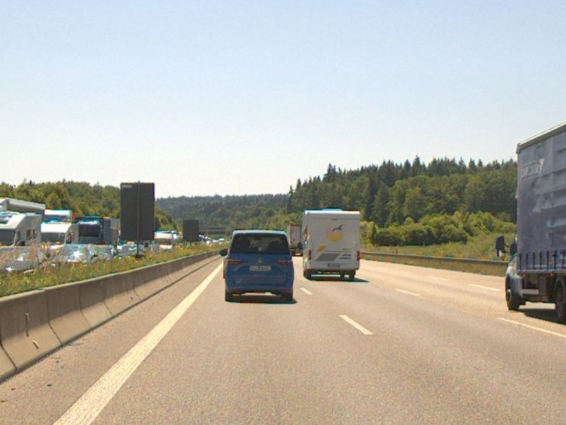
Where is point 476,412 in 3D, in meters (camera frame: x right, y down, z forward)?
(1.81, 1.78, 11.34)

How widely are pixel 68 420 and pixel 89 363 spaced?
4.97m

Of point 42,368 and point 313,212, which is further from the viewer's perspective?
point 313,212

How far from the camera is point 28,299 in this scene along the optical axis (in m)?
15.6

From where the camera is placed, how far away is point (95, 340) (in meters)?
18.9

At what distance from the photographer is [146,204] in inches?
1756

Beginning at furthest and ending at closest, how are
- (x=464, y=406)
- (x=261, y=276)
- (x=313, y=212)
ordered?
(x=313, y=212), (x=261, y=276), (x=464, y=406)

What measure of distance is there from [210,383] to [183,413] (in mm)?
2522

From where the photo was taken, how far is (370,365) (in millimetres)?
15613

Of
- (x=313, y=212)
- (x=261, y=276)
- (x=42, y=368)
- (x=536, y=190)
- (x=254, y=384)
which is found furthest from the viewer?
(x=313, y=212)

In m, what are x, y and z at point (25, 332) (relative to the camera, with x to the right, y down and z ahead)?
(-3.22, 1.43, 15.16)

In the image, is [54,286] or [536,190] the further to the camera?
[536,190]

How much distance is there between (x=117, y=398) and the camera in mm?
12069

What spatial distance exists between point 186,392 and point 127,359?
11.7ft

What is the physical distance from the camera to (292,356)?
661 inches

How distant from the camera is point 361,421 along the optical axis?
10.6 metres

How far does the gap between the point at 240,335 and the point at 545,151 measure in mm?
9409

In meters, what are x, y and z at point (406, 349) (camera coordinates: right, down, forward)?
(1.86, 1.97, 18.23)

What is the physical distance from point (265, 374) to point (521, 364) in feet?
12.5

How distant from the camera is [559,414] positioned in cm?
1123

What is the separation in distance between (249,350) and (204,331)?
4058 mm

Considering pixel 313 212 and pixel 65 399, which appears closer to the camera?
pixel 65 399

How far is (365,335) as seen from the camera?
2090 cm
